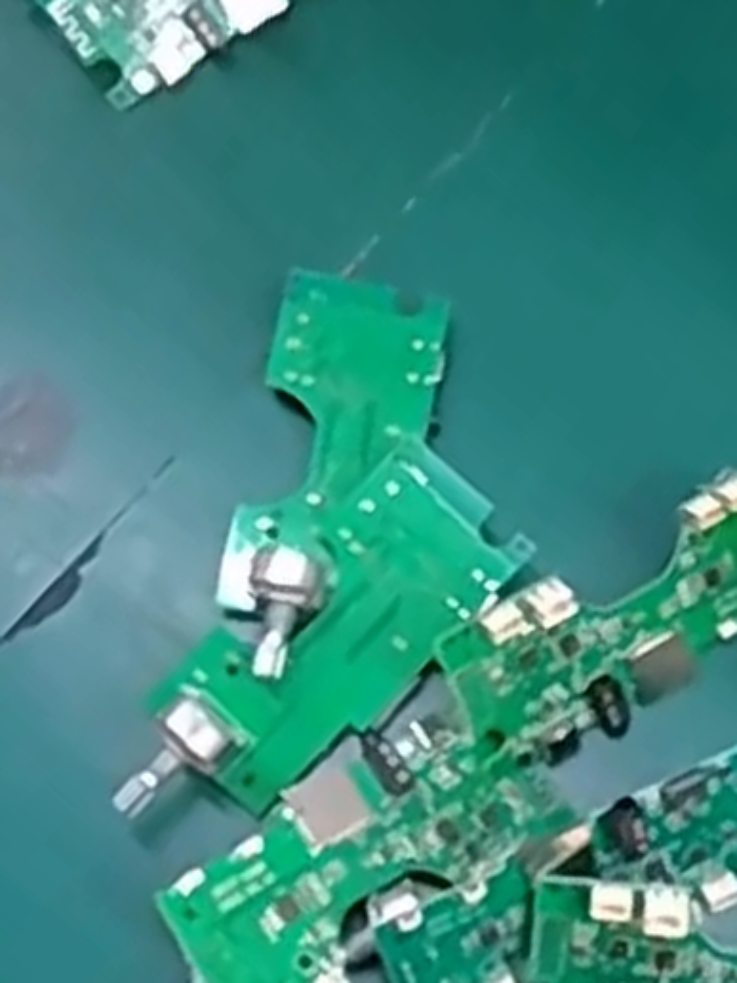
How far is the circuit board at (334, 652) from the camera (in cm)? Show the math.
Edges: (447, 464), (125, 816)
Actual size ≈ 10.5 cm
Size in pixels = √((447 - 125)² + (816 - 464)²) = 477 px
Focal length ≈ 1490 px
Depth = focal length · actual size / size in pixels = 1490 · 10.5 / 477 = 32.8 cm
